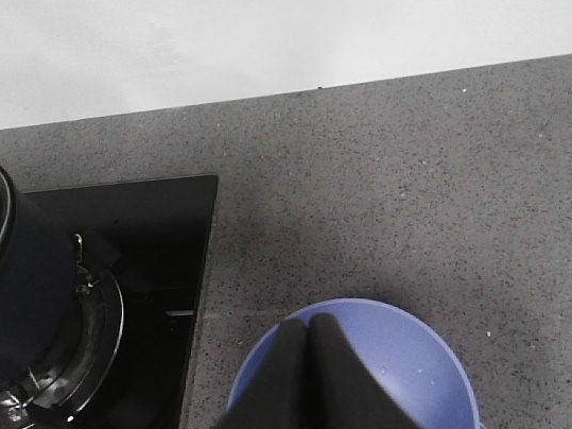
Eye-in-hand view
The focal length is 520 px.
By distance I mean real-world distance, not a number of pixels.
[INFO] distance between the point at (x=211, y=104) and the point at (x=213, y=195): 5.1 inches
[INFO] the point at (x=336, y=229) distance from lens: 18.1 inches
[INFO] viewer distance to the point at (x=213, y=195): 20.1 inches
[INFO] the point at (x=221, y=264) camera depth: 18.5 inches
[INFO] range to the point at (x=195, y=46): 20.7 inches
